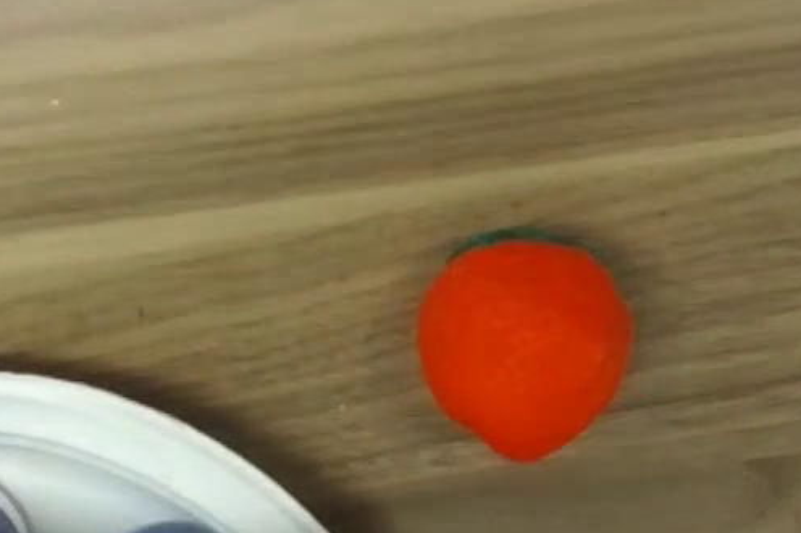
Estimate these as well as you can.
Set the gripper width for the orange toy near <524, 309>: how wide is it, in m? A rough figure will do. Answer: That'd be about 0.04 metres.
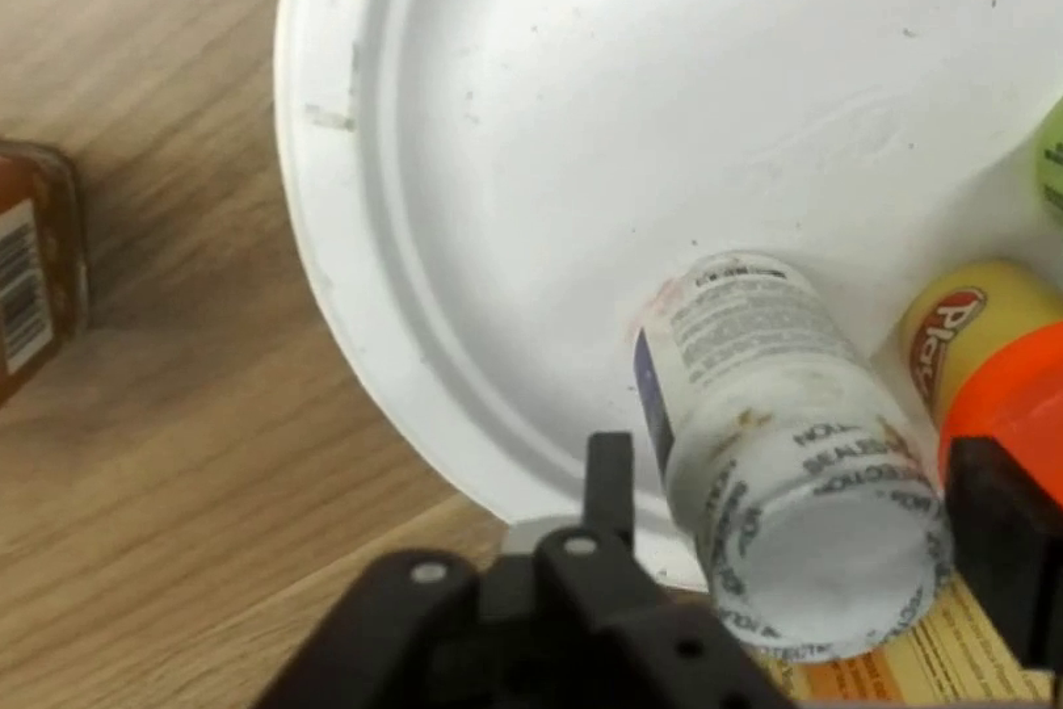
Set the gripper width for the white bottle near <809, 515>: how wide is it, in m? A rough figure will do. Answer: That'd be about 0.04 metres.
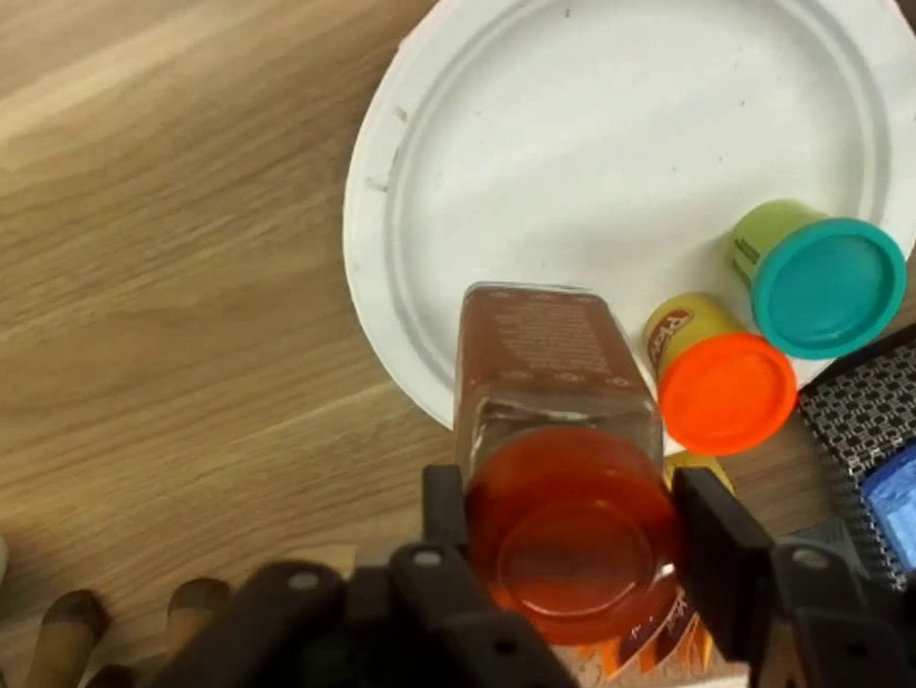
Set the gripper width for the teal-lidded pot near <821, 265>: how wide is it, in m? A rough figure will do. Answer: That'd be about 0.06 metres.
